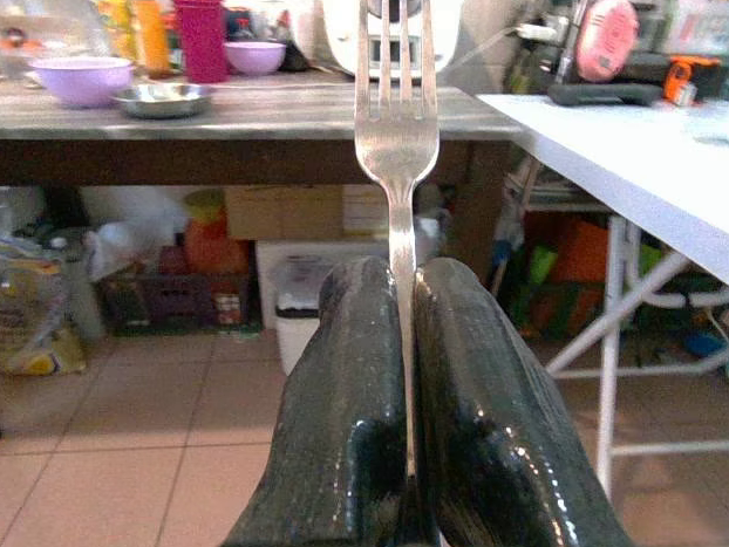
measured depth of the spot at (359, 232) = 128 centimeters
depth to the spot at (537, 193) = 116 centimeters
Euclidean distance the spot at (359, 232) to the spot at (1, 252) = 84 centimeters
